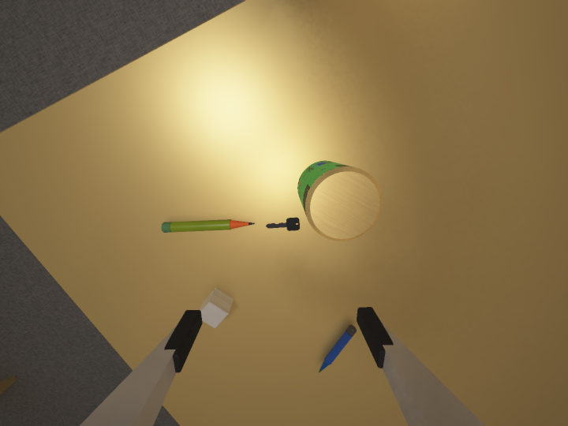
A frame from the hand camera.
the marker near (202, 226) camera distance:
30.8cm
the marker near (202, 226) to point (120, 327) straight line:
25.5cm
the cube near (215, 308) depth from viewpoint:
32.4cm
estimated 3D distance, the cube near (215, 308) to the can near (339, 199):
24.9cm
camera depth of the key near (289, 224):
32.2cm
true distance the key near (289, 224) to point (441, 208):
22.7cm
